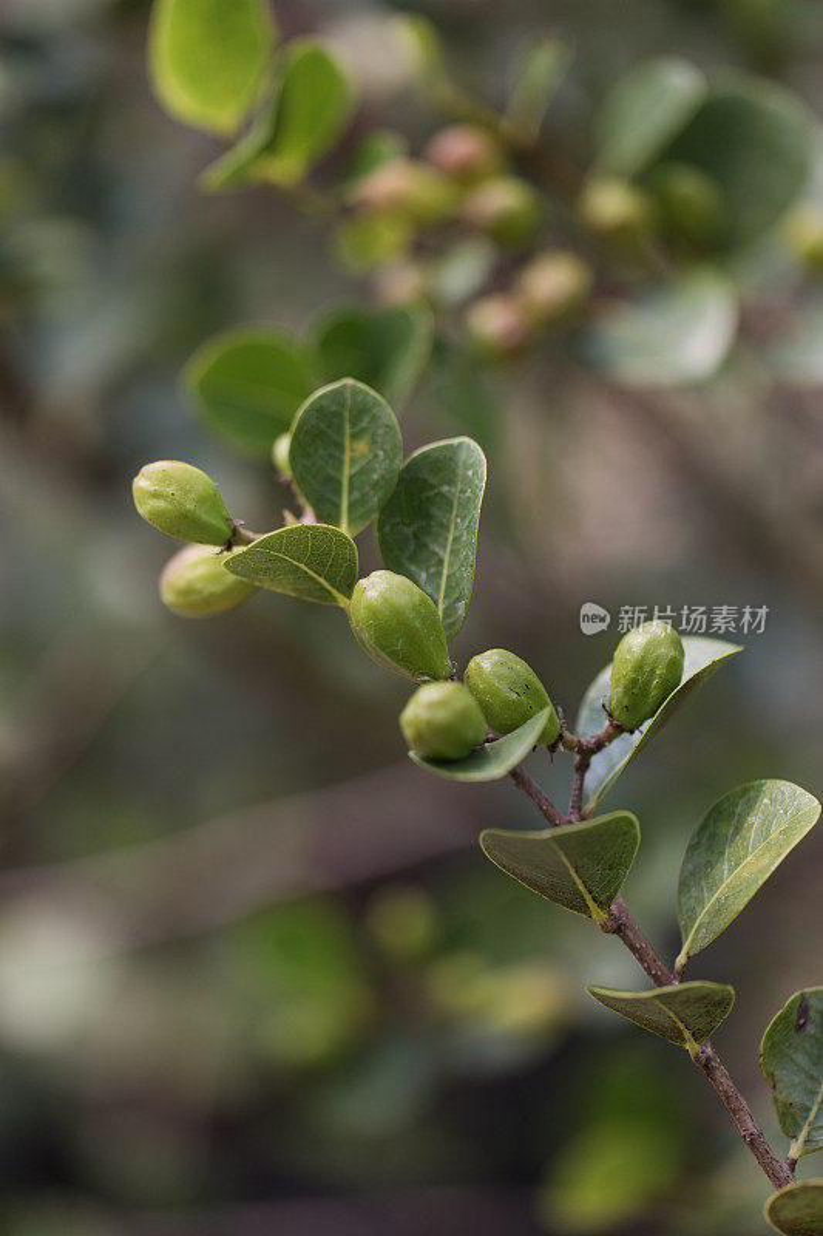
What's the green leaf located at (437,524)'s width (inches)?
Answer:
0.5 in
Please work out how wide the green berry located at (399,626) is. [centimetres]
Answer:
1.0 cm
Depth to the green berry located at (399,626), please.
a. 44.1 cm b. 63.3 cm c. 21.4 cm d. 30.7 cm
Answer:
c. 21.4 cm
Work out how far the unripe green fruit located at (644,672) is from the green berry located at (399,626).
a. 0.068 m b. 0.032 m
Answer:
b. 0.032 m
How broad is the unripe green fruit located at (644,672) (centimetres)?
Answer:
0.9 cm
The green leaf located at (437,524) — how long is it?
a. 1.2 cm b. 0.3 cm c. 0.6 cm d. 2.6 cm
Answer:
d. 2.6 cm
